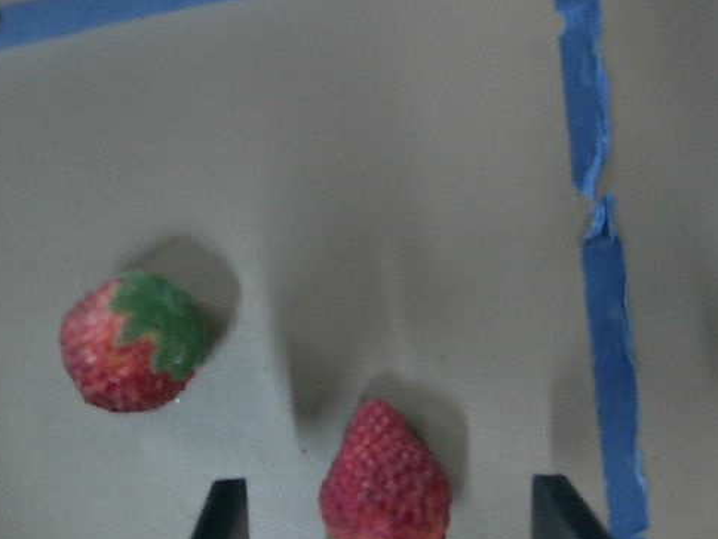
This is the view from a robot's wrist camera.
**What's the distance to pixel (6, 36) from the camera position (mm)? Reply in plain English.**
It's about 168 mm away.

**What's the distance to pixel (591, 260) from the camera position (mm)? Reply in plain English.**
It's about 165 mm away.

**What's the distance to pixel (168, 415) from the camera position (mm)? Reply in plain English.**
It's about 180 mm away.

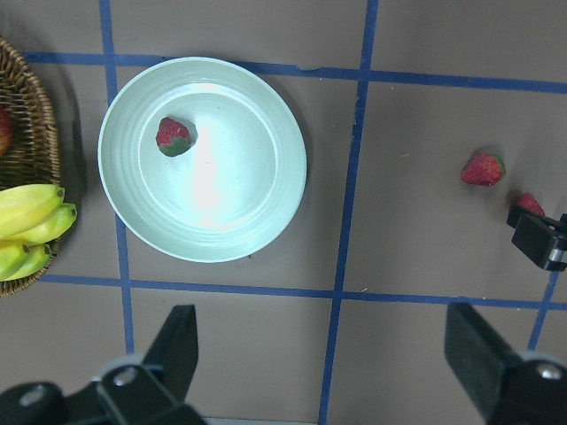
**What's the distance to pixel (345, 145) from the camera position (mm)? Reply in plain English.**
It's about 412 mm away.

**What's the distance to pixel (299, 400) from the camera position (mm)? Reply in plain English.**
It's about 522 mm away.

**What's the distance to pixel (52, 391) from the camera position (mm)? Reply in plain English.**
It's about 94 mm away.

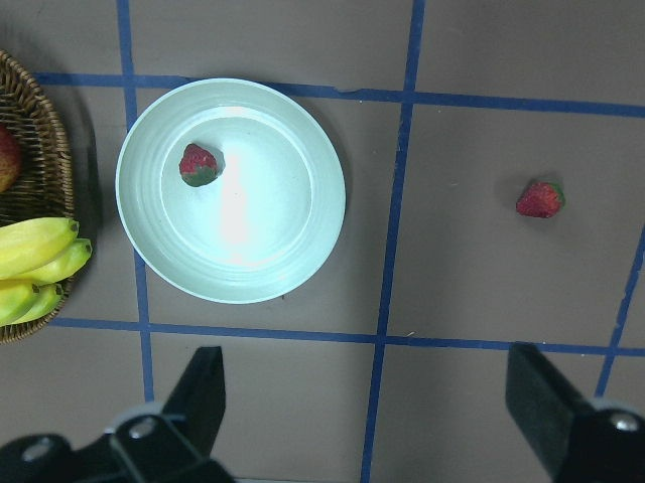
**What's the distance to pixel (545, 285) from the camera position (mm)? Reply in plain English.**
It's about 460 mm away.

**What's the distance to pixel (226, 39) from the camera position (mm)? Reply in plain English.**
It's about 390 mm away.

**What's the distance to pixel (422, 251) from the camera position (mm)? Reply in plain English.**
It's about 449 mm away.

